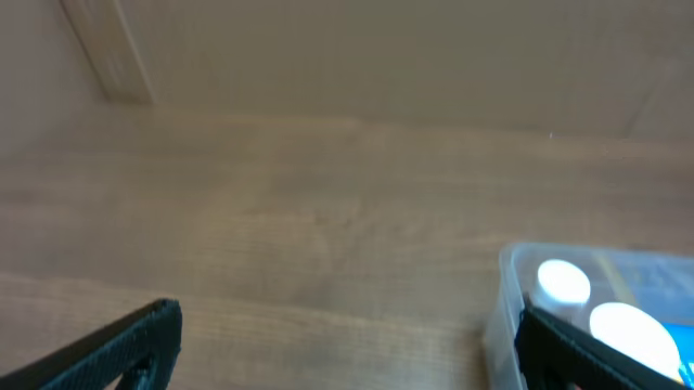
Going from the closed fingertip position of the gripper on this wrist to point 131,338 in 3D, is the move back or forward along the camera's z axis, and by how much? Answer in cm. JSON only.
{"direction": "back", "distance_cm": 2.1}

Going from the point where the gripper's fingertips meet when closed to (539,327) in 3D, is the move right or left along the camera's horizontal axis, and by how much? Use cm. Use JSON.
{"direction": "right", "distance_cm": 4.8}

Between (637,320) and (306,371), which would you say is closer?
(637,320)

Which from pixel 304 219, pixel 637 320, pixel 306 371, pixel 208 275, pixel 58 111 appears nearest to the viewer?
pixel 637 320

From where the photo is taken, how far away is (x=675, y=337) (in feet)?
0.87

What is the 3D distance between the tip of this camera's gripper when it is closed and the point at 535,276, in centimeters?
17.1

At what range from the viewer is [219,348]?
292mm

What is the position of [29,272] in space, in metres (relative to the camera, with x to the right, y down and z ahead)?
(-0.320, 0.077, 0.349)

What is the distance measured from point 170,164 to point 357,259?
31.1cm

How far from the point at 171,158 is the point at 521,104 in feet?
1.77

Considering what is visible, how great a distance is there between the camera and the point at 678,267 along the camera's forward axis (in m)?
0.24

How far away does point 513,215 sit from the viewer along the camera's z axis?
423mm

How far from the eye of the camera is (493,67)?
52.6cm

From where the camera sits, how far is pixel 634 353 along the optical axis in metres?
0.15

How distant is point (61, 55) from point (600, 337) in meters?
0.77

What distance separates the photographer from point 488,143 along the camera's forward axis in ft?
1.80

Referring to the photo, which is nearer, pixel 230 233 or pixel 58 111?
pixel 230 233

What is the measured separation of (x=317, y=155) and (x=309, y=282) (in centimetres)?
22.5

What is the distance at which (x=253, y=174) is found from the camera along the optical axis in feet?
1.57

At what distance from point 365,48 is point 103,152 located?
42.1cm

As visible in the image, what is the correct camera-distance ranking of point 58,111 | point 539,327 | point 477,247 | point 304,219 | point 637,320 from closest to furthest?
point 539,327, point 637,320, point 477,247, point 304,219, point 58,111

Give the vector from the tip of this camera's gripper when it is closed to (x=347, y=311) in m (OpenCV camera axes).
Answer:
(0.000, 0.071, 0.225)

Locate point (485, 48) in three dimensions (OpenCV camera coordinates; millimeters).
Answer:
(198, -215, 509)

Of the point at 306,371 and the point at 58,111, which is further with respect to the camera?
the point at 58,111

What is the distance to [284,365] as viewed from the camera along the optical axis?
28.2 cm

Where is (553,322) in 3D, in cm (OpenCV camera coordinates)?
(4.8, 3.0, 8.2)

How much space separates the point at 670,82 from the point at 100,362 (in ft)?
2.34
